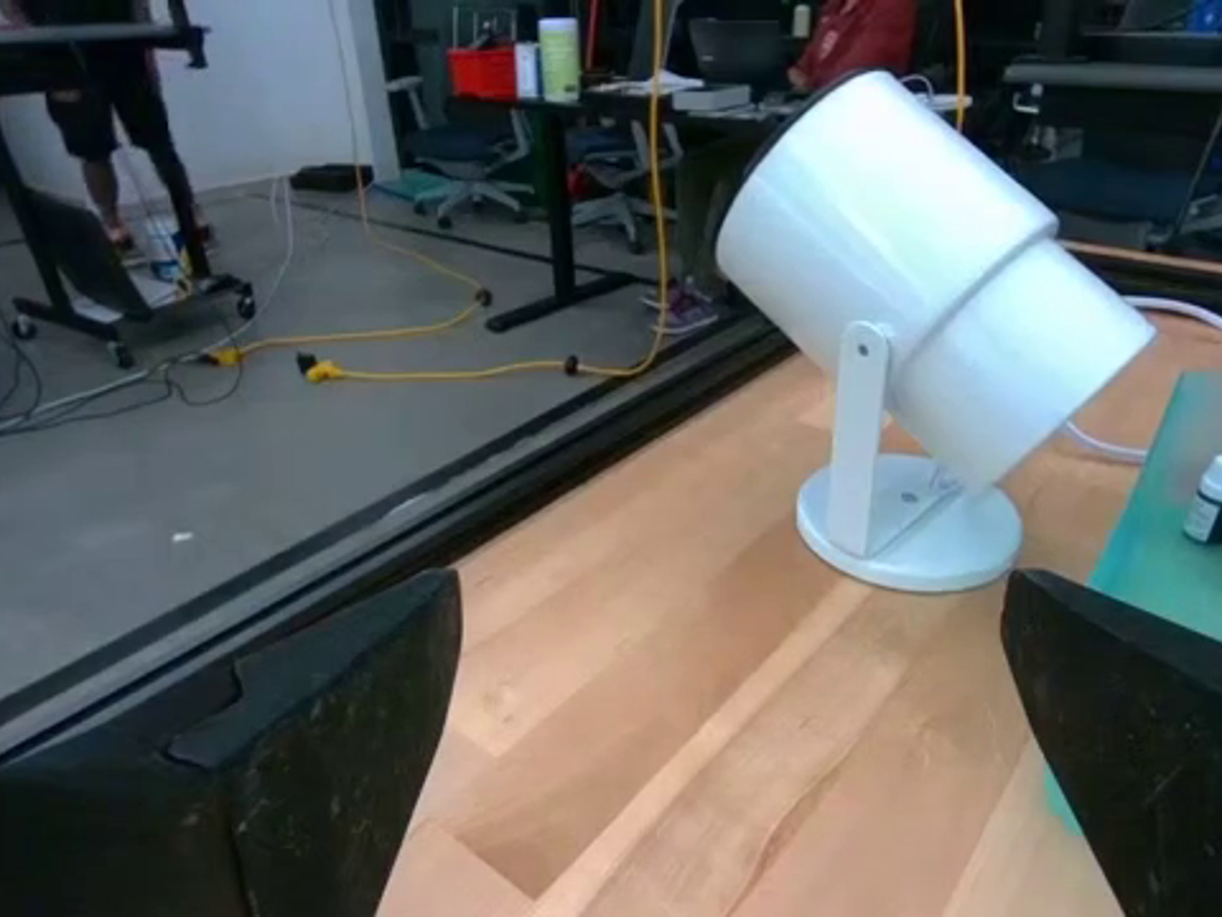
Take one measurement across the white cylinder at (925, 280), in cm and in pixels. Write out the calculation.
Actual size ≈ 14.9 cm
Edge pixels: (778, 133), (1064, 419)
Size in the image = √((1064 - 778)² + (419 - 133)²) = 404 px
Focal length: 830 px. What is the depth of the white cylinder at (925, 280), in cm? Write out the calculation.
Depth = focal length · actual size / size in the image = 830 · 14.9 / 404 = 30.6 cm
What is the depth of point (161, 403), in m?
2.427
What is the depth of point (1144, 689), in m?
0.080
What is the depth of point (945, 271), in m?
0.295
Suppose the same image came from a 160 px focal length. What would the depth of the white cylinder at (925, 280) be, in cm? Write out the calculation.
Depth = focal length · actual size / size in the image = 160 · 14.9 / 404 = 5.9 cm
